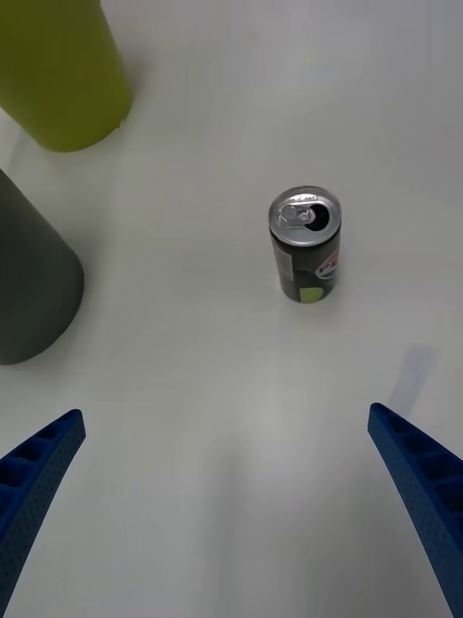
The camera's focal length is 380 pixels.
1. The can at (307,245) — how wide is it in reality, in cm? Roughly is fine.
5 cm
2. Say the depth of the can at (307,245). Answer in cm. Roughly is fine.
27 cm
